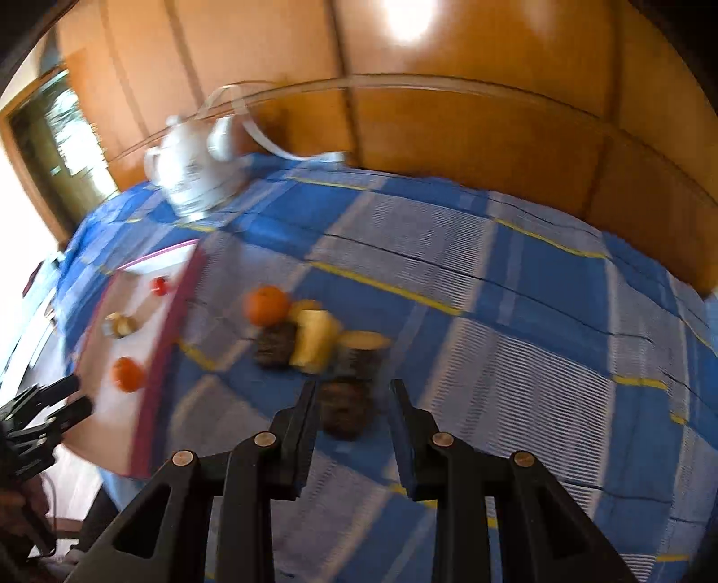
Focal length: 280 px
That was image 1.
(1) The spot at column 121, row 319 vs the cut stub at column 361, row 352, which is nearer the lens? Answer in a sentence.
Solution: For the spot at column 121, row 319 versus the cut stub at column 361, row 352, closer to the camera is the cut stub at column 361, row 352.
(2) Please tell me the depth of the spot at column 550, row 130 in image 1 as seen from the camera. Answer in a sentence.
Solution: The estimated depth of the spot at column 550, row 130 in image 1 from the camera is 23.0 cm.
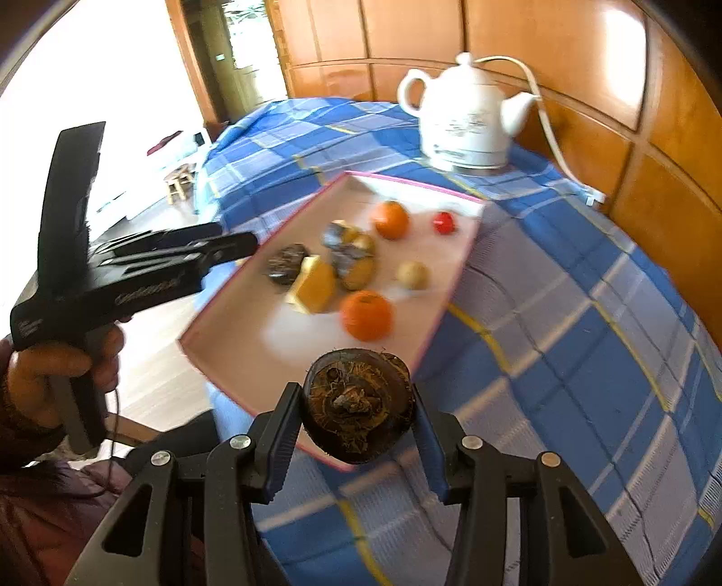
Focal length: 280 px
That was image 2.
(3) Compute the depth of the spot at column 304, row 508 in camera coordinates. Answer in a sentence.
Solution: Seen from the camera, the spot at column 304, row 508 lies at a depth of 15.8 cm.
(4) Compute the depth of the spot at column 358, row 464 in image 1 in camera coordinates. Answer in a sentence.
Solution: The spot at column 358, row 464 in image 1 lies at roughly 17.7 cm from the camera.
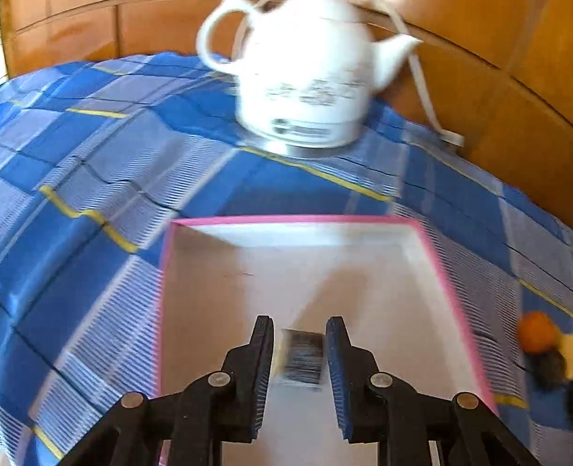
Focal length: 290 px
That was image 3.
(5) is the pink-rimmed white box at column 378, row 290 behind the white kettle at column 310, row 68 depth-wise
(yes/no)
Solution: no
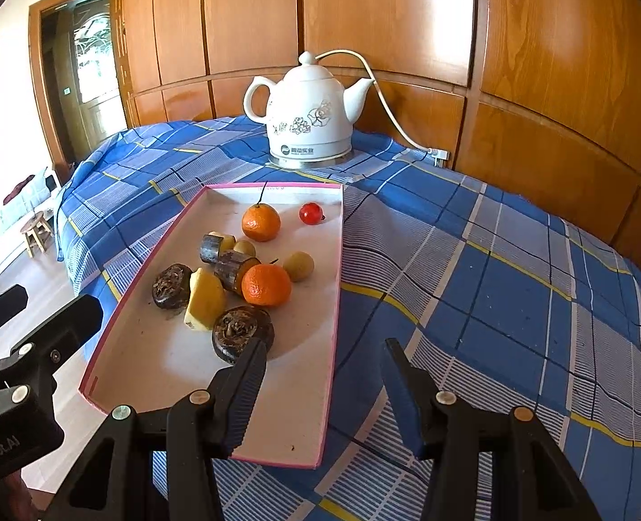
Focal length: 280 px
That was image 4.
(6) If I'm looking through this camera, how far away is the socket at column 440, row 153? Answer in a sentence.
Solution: The scene depth at the socket at column 440, row 153 is 44.9 cm.
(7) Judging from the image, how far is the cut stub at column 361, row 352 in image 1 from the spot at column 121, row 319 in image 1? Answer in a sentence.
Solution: Going straight from the cut stub at column 361, row 352 in image 1 to the spot at column 121, row 319 in image 1 covers 31.5 cm.
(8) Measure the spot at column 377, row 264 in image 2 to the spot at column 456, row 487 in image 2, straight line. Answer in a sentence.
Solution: The actual distance between the spot at column 377, row 264 in image 2 and the spot at column 456, row 487 in image 2 is close to 22.7 cm.
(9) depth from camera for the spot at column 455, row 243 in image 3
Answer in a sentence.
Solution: The spot at column 455, row 243 in image 3 has a depth from the camera of 24.8 cm.
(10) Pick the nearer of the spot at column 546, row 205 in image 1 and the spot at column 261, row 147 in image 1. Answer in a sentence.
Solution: The nearer to the camera, of the spot at column 546, row 205 in image 1 and the spot at column 261, row 147 in image 1, is the spot at column 546, row 205 in image 1.
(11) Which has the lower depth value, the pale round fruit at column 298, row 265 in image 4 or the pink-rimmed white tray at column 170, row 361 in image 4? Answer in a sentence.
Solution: For the pale round fruit at column 298, row 265 in image 4 versus the pink-rimmed white tray at column 170, row 361 in image 4, closer to the camera is the pink-rimmed white tray.
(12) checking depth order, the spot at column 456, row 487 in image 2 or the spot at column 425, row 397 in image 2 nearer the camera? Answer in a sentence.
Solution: Between the spot at column 456, row 487 in image 2 and the spot at column 425, row 397 in image 2, the one that comes first in depth is the spot at column 456, row 487 in image 2.
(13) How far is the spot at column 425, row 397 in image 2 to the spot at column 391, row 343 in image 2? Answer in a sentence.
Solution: The vector from the spot at column 425, row 397 in image 2 to the spot at column 391, row 343 in image 2 has a length of 11.4 cm.
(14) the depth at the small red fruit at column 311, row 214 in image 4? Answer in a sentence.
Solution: By my estimate, the small red fruit at column 311, row 214 in image 4 is 30.1 cm from the camera.
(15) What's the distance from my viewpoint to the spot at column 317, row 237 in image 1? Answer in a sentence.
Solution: The depth of the spot at column 317, row 237 in image 1 is 32.0 cm.
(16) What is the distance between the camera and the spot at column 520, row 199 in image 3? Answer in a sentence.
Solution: Measured from the camera, the spot at column 520, row 199 in image 3 is 34.9 cm away.
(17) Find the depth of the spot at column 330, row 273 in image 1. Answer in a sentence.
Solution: The spot at column 330, row 273 in image 1 has a depth from the camera of 28.4 cm.
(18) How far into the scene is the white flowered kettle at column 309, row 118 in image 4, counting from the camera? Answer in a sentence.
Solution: The white flowered kettle at column 309, row 118 in image 4 appears at a camera distance of 38.3 cm.
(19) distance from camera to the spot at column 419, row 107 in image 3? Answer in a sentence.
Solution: The estimated depth of the spot at column 419, row 107 in image 3 from the camera is 38.9 cm.
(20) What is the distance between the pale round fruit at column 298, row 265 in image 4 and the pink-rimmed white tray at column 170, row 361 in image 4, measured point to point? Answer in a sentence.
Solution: As the crow flies, the pale round fruit at column 298, row 265 in image 4 to the pink-rimmed white tray at column 170, row 361 in image 4 is 13.6 cm.
